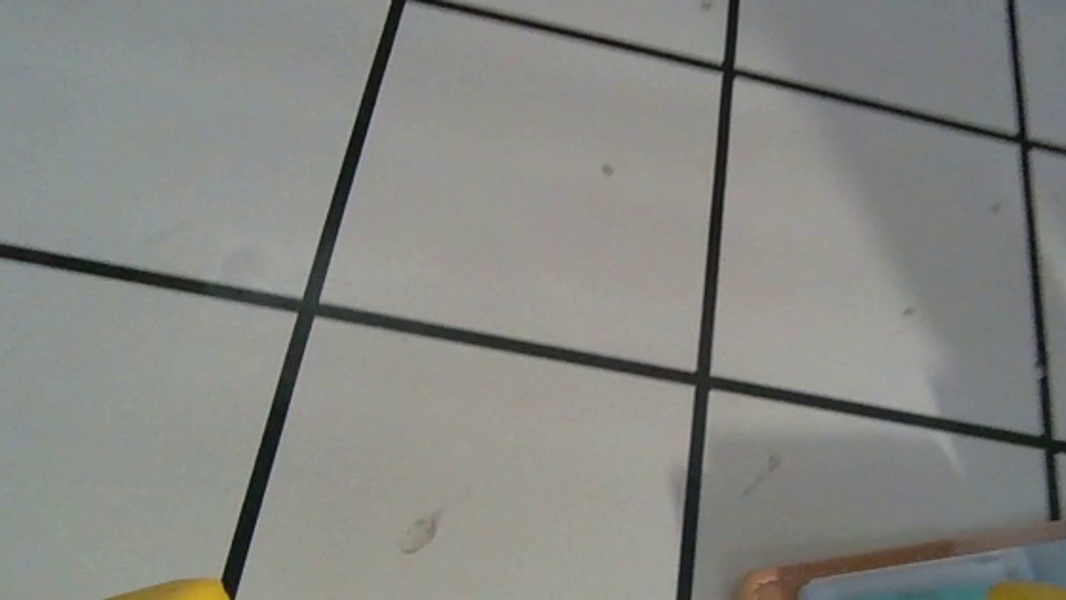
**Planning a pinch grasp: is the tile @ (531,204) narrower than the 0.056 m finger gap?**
no

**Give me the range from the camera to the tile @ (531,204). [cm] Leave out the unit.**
20.2

